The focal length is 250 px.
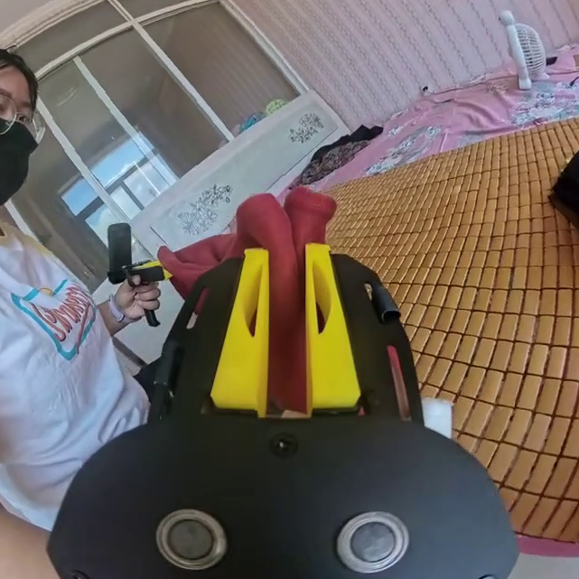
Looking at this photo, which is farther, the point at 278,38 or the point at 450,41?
the point at 278,38

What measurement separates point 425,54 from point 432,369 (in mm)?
1825

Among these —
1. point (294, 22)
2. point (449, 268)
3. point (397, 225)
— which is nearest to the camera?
point (449, 268)

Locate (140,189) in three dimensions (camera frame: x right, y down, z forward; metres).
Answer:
(-0.994, -0.629, 1.423)

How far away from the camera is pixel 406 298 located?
0.41 m

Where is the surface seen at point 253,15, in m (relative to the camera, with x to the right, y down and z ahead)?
(-0.307, -2.283, 1.325)

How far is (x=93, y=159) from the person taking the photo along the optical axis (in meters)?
1.23

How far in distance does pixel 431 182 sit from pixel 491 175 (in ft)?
0.58

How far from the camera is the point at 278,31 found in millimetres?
1376

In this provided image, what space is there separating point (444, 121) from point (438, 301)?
910 mm

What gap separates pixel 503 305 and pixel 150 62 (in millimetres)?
2384

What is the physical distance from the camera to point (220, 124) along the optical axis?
148.3 centimetres

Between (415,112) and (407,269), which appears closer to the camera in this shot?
(407,269)

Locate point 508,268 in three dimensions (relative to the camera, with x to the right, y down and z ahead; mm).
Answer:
(321, -16, 293)

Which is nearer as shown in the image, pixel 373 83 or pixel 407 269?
pixel 407 269

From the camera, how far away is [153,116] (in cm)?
136.3

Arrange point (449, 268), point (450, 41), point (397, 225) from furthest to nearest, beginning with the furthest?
point (450, 41) > point (397, 225) > point (449, 268)

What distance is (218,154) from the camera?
1447 mm

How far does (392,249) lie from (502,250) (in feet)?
0.78

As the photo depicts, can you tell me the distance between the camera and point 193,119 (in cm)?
148.5

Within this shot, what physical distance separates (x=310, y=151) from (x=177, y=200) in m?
1.03

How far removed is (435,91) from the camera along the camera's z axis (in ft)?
3.77

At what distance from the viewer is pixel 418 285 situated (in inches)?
15.93
